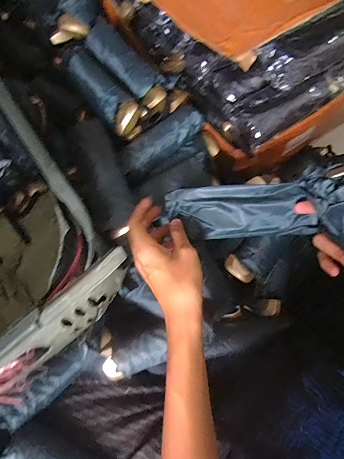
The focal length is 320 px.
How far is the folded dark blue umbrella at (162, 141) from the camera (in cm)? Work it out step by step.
Edge pixels: (124, 169), (201, 113)
Physical size ≈ 14.1 cm
Size in pixels = sqrt((201 - 124)^2 + (169 - 113)^2) = 95 px
Depth = focal length * physical size / size in pixels = 320 * 14.1 / 95 = 47.5 cm
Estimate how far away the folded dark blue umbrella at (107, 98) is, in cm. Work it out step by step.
Edge pixels: (69, 59), (135, 125)
Physical size ≈ 14.0 cm
Size in pixels = sqrt((135 - 69)^2 + (125 - 59)^2) = 93 px
Depth = focal length * physical size / size in pixels = 320 * 14.0 / 93 = 48.2 cm
